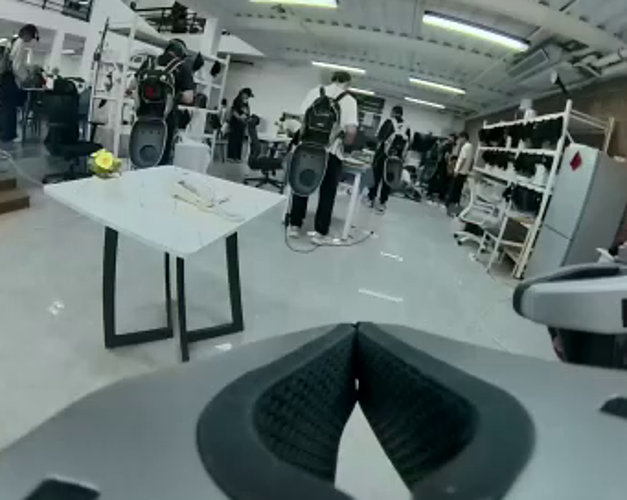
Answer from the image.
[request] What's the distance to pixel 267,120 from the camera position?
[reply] 5.00 m
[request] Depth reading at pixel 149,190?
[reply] 1.01 m
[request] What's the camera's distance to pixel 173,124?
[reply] 2.27 m
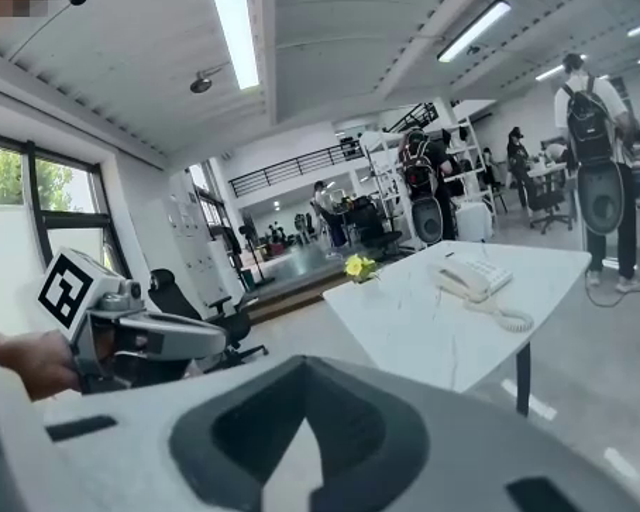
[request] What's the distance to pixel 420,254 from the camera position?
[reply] 0.97 m
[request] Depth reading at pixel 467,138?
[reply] 3.21 m
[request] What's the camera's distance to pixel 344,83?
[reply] 2.70 m
